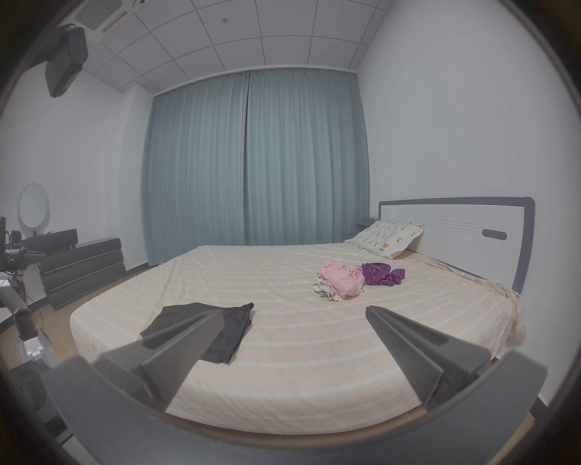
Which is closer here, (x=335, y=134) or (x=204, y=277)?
(x=204, y=277)

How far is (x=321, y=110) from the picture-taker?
173.6cm

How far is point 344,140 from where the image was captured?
180.7 centimetres

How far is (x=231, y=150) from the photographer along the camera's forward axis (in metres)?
1.798

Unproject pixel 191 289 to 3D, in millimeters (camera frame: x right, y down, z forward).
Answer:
(-480, 276, 663)

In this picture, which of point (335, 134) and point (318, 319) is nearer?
point (318, 319)

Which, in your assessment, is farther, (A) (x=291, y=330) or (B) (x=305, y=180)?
(B) (x=305, y=180)

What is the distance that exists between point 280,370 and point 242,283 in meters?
0.518

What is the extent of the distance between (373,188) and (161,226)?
2.983 metres

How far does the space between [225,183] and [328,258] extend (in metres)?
1.546

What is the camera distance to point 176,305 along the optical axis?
0.491 metres

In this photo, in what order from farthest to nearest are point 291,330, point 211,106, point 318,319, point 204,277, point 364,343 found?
point 211,106 → point 204,277 → point 318,319 → point 291,330 → point 364,343

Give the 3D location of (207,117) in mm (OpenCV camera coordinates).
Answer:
(-1156, -1605, 1715)

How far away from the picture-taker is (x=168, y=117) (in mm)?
1679

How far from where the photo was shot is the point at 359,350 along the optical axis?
1.103 ft

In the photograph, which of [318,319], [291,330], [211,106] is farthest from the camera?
[211,106]

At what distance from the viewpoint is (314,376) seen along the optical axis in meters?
0.275

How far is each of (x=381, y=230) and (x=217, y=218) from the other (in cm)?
189.3

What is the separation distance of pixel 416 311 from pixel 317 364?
1.392 feet

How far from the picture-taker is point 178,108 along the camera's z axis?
166.6 centimetres

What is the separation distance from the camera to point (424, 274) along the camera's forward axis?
0.720m

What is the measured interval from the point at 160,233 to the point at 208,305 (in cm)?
216.0

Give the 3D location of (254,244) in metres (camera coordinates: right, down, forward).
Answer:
(-0.447, 0.143, 1.961)
